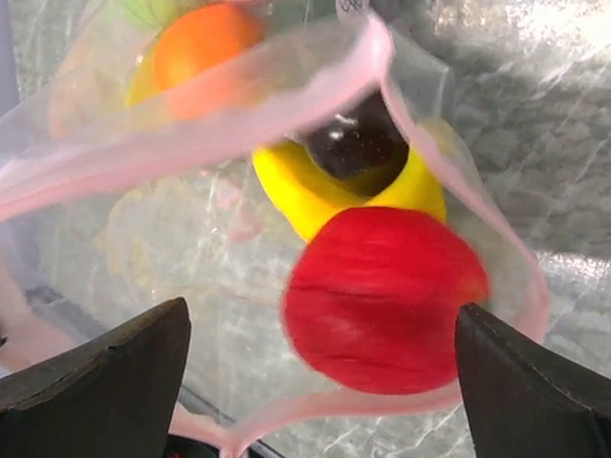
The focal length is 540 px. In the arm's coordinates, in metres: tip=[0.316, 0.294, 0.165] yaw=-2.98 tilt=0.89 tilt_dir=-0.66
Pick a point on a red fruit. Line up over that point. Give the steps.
Red fruit: pixel (382, 300)
Where the gripper would land: (358, 297)
Gap right in the picture ≈ 0.007 m
Gap up in the picture ≈ 0.000 m
Picture right, in the arm's axes = (cos(yaw), sin(yaw)) = (cos(-2.98), sin(-2.98)) = (-0.987, -0.161)
Picture up, in the arm's axes = (-sin(yaw), cos(yaw)) = (0.161, -0.987)
Move = gap right × picture right + gap up × picture up = 0.007 × (-0.987, -0.161) + 0.000 × (0.161, -0.987) = (-0.007, -0.001) m
Goal = tip + move = (0.316, 0.294) + (-0.007, -0.001) = (0.309, 0.293) m
Length of the move = √((-0.007)² + (-0.001)²) = 0.007 m
Already lined up (within 0.02 m)? 0.007 < 0.02, so yes
